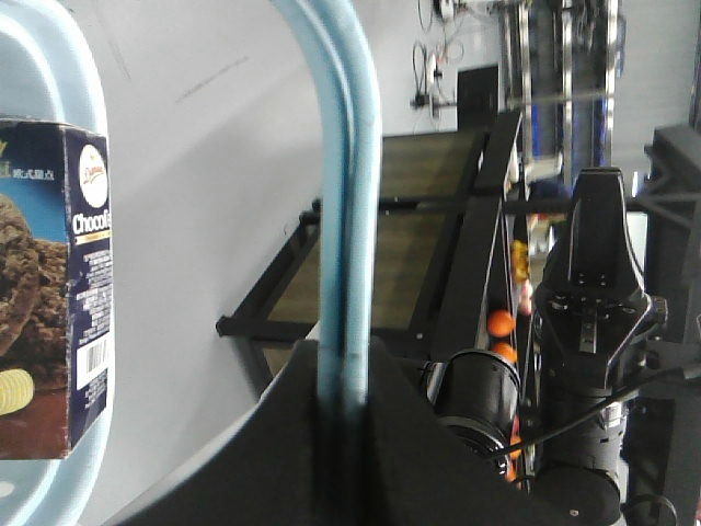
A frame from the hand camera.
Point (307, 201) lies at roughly 2.069 m from the camera.
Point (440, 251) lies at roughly 1.647 m from the camera.
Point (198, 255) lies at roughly 1.492 m from the camera.
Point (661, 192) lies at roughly 1.743 m from the camera.
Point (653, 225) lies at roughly 1.645 m from the camera.
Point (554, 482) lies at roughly 0.381 m from the camera.
